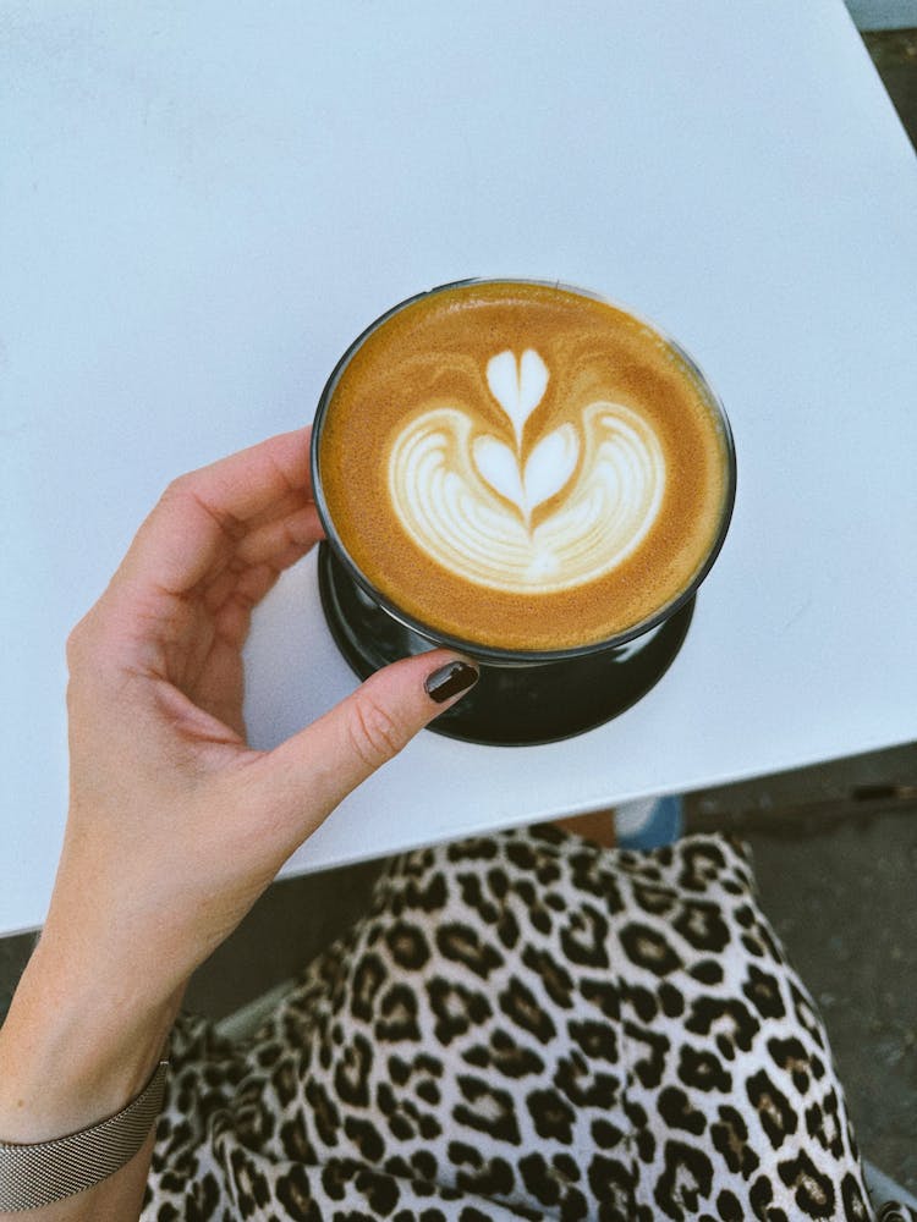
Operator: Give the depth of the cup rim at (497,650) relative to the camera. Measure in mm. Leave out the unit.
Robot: 304
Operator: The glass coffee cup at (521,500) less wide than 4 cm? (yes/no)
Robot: no
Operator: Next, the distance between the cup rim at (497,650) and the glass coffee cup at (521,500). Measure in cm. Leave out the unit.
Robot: 3.9
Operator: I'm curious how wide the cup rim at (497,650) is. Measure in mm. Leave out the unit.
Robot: 90
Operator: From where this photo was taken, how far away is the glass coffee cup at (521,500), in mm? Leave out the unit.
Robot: 325
